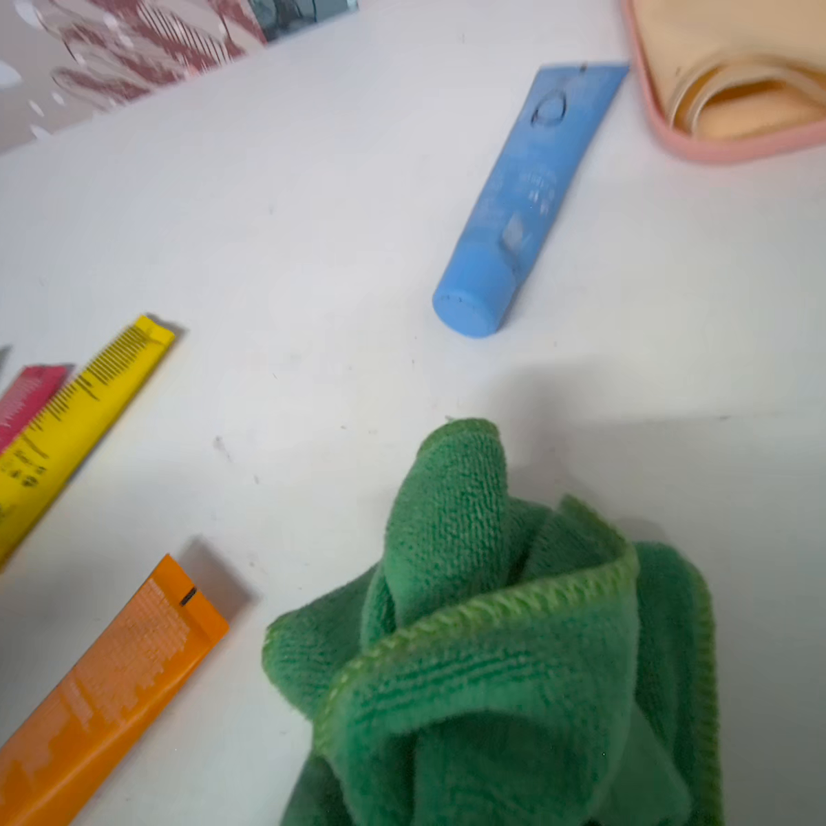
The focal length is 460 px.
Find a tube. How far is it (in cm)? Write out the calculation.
Position in the image: (97, 700)
Edge pixels: (53, 690), (127, 753)
Apparent size = sqrt((127 - 53)^2 + (753 - 690)^2) = 97 px
Actual size: about 3.5 cm
Depth = focal length * actual size / apparent size = 460 * 3.5 / 97 = 16.6 cm
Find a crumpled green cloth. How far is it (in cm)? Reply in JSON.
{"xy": [498, 645], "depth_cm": 6.4}
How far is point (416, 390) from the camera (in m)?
0.18
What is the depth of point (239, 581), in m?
0.18
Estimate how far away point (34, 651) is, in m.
0.21
